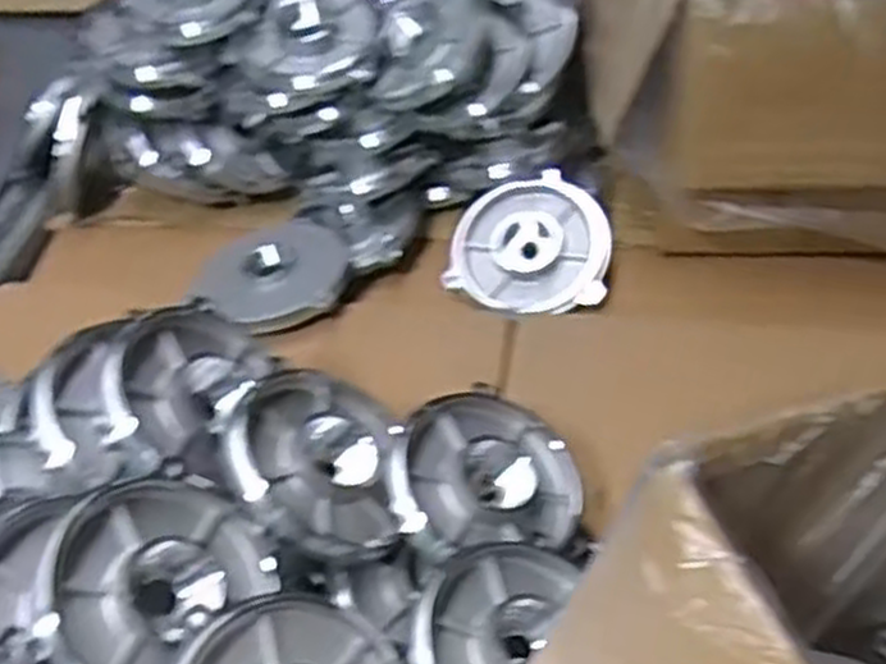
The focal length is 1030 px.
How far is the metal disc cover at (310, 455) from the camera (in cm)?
53.9
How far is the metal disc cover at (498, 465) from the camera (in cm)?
57.3
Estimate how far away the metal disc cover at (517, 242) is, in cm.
77.7
